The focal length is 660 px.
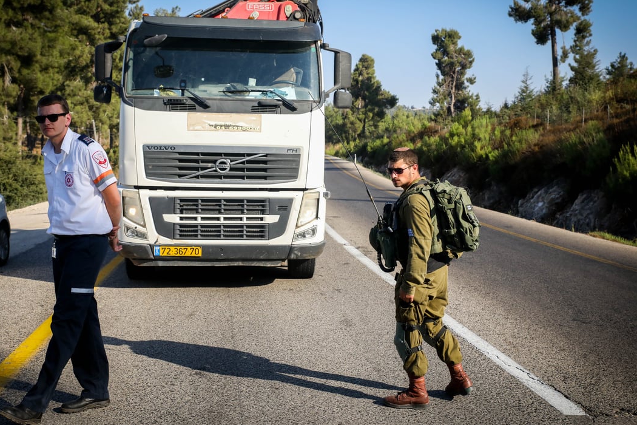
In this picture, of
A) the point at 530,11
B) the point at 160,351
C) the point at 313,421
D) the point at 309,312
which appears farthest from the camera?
the point at 530,11

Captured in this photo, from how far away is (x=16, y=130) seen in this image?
109 ft

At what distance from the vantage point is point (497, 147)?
91.0ft

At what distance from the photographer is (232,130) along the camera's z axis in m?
7.50

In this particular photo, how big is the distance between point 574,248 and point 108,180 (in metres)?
10.3

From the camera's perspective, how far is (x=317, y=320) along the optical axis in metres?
6.47

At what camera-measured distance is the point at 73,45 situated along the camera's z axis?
112 feet

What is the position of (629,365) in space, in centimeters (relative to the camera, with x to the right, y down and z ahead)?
(243, 120, 523)

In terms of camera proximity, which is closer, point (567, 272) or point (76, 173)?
point (76, 173)

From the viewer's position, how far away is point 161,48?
793 centimetres

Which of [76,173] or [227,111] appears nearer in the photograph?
[76,173]

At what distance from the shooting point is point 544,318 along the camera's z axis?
6768mm

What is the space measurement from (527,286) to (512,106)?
3020cm

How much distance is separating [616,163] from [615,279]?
8.02 m

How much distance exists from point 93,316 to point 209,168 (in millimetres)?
3528

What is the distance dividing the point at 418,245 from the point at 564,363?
2.02 meters

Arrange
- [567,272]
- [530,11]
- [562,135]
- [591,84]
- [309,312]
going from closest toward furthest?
[309,312]
[567,272]
[562,135]
[591,84]
[530,11]

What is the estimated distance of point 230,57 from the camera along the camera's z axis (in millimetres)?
7998

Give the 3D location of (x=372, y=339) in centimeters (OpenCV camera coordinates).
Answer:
(48, 113, 587)

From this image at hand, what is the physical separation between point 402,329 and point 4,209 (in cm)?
799

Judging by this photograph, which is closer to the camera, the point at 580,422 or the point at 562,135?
the point at 580,422

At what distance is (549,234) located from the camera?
1477cm

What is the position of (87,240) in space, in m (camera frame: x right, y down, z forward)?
(-1.45, 0.17, 4.08)
